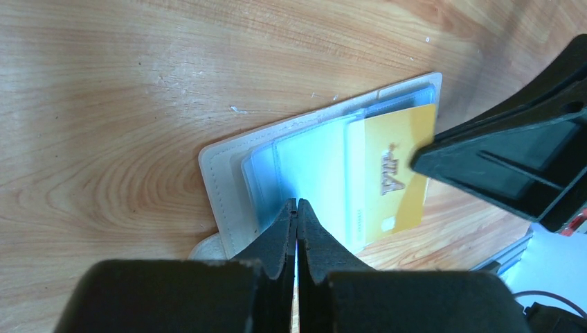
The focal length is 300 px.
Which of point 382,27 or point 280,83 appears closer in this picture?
point 280,83

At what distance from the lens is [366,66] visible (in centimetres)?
15.3

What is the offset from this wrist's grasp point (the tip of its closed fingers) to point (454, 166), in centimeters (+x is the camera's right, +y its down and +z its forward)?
(9.0, -1.9, 2.1)

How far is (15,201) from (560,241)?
798mm

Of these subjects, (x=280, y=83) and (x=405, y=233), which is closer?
(x=280, y=83)

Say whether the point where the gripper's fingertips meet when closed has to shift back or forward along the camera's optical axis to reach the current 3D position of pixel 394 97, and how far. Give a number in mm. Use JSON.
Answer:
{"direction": "forward", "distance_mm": 20}

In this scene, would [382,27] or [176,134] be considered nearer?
[176,134]

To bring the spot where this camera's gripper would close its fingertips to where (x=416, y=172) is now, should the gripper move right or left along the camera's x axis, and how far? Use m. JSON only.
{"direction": "right", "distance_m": 0.070}

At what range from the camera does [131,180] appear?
10.4 cm

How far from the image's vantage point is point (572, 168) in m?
0.16

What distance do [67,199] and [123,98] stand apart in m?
0.04

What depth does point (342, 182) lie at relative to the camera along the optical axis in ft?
0.55

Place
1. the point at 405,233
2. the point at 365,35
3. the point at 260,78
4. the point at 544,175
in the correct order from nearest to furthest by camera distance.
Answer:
the point at 260,78 → the point at 365,35 → the point at 544,175 → the point at 405,233

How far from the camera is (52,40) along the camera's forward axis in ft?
0.26

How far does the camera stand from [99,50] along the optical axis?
86mm

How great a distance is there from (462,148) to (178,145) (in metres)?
0.14

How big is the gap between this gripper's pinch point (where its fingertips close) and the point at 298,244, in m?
0.06

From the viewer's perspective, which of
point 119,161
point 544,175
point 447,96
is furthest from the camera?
point 447,96

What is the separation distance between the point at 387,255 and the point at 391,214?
7.1 centimetres

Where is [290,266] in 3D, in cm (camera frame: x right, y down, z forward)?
(-0.2, 2.3, 7.1)

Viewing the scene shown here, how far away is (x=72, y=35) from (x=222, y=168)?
0.06 meters

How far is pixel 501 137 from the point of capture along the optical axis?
160mm

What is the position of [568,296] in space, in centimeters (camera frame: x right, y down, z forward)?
(53.2, 25.0, 58.4)

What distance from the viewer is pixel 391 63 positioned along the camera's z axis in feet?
0.54

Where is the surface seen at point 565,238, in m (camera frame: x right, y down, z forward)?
(0.526, 0.137, 0.583)

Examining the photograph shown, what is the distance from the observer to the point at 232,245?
5.53 inches

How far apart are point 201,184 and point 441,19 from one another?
0.17m
